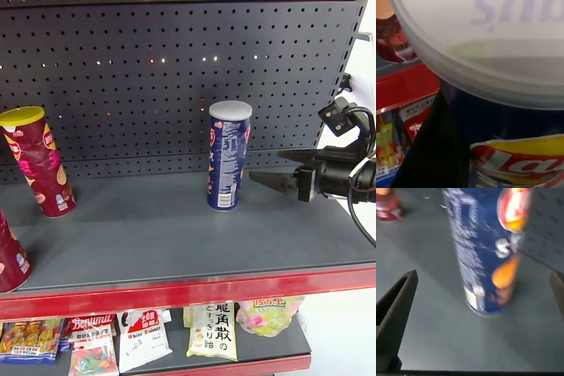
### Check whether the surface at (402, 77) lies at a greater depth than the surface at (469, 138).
Yes.

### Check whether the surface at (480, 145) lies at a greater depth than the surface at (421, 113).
No.

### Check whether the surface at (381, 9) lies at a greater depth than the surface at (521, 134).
Yes.

